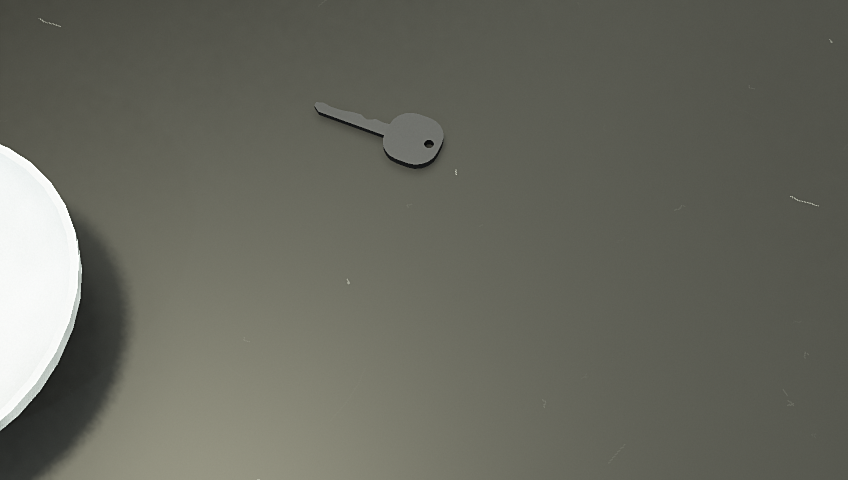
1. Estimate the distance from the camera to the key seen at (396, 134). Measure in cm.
Somewhere near 42.2 cm.
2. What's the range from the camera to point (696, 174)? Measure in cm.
The camera is 41.6 cm from point (696, 174).
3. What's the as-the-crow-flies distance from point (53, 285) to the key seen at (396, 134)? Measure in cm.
I get 14.7 cm.
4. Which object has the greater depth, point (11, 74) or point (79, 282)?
Point (11, 74), by depth.
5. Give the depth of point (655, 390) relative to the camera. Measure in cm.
It's 37.5 cm away.
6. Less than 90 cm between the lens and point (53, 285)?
Yes.
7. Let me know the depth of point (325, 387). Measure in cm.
Around 37.8 cm.
